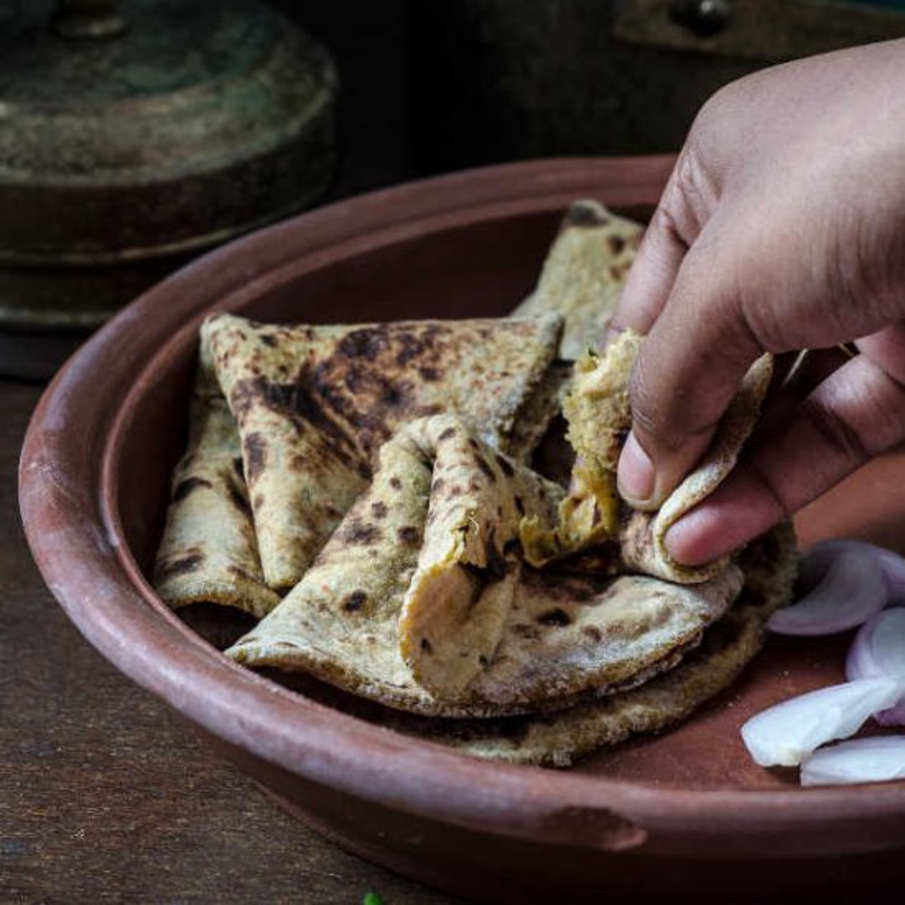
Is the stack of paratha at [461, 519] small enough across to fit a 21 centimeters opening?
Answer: yes
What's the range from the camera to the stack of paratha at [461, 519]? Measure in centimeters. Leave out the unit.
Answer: 50.7
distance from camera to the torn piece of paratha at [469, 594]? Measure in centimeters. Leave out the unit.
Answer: 50.8
